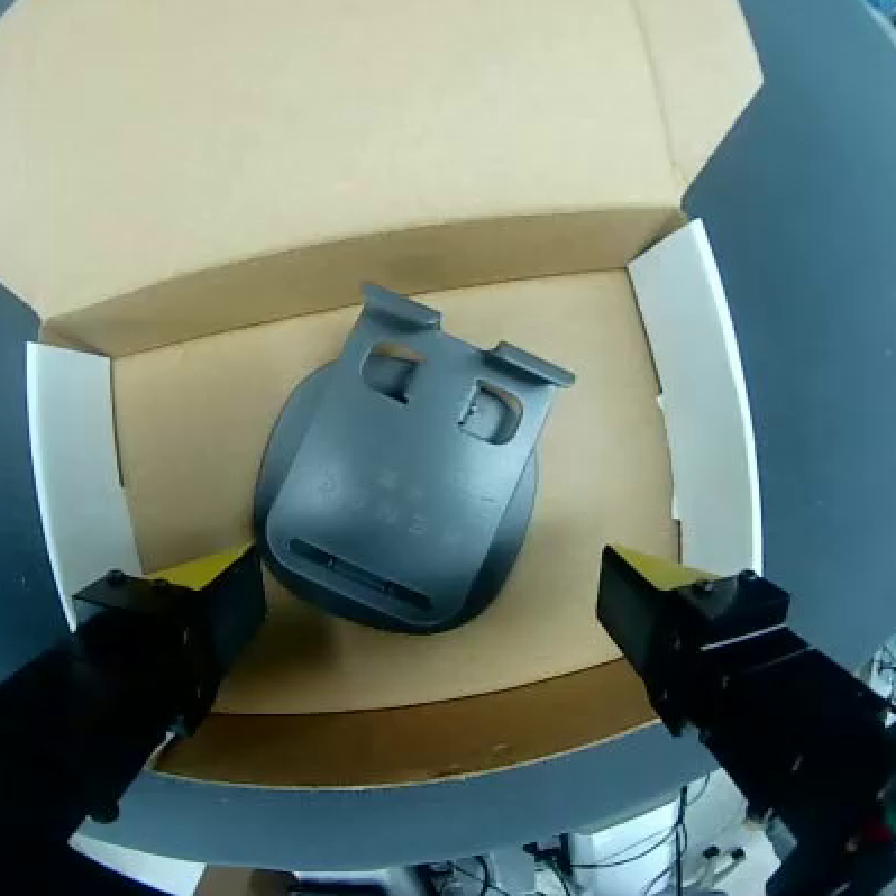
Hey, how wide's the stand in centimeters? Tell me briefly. The stand has a width of 8.6 cm.
